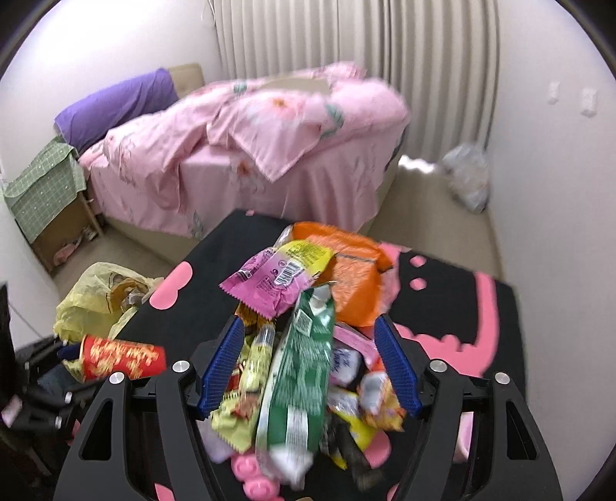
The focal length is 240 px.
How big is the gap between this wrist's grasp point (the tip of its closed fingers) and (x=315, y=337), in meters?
0.050

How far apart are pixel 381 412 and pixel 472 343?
0.175 meters

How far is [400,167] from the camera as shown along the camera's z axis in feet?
5.844

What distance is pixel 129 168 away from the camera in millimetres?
484

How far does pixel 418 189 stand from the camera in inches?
60.11

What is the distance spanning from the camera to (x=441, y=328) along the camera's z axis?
0.254 metres

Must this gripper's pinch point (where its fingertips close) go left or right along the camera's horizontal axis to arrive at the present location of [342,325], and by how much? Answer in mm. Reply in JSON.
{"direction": "right", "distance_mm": 33}

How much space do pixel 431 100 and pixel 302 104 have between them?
1756 mm

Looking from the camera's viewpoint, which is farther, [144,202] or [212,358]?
[144,202]

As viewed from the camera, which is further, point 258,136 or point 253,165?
point 253,165

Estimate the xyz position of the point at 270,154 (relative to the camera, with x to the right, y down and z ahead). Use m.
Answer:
(-0.063, -0.167, 0.355)

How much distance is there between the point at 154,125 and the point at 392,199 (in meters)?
1.338

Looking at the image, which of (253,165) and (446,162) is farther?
(446,162)

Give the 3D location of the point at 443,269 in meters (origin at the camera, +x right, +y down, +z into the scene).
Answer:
(0.203, 0.017, 0.320)

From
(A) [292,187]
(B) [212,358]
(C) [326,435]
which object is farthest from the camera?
(A) [292,187]

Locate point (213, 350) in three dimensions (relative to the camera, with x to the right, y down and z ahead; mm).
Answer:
(-39, 37, 86)

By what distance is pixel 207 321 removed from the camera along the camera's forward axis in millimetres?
261

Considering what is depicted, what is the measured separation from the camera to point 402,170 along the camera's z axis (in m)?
1.738

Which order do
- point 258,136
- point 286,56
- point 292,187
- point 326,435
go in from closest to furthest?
point 326,435 < point 258,136 < point 292,187 < point 286,56

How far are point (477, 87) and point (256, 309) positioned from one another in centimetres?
215.5

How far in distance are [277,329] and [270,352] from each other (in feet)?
0.076

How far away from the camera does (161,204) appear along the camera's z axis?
56.8 centimetres

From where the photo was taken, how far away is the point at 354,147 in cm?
49.3

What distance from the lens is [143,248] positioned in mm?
1158

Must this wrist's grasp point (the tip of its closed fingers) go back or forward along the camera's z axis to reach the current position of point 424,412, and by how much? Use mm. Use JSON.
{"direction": "back", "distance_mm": 70}

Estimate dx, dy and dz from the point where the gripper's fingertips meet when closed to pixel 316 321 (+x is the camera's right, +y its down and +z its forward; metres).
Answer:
(0.005, 0.013, 0.056)

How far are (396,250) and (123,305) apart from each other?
434mm
